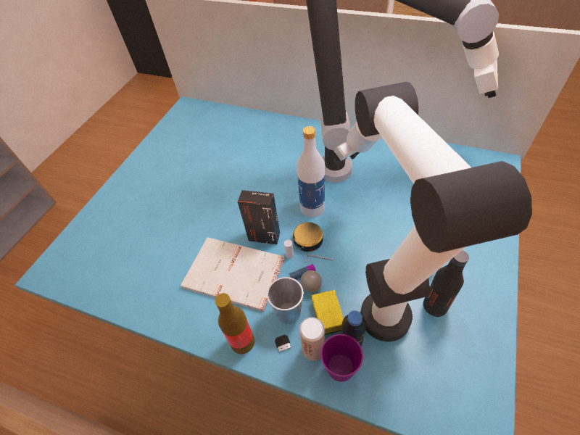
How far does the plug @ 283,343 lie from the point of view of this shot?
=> ~912 millimeters
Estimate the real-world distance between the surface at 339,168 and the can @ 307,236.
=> ~277 millimeters
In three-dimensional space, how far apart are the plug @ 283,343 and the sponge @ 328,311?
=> ~132 millimeters
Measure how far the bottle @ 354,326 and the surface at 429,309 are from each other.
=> ~231 millimeters
